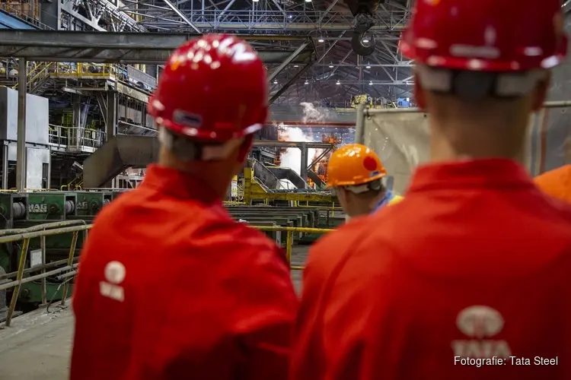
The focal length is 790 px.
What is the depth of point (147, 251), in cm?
184.2
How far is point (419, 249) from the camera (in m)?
1.634
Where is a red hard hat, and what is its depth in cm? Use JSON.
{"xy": [212, 90], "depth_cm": 187.6}
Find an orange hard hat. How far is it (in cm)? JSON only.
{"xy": [354, 166], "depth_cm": 314.3}
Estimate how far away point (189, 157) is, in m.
1.888
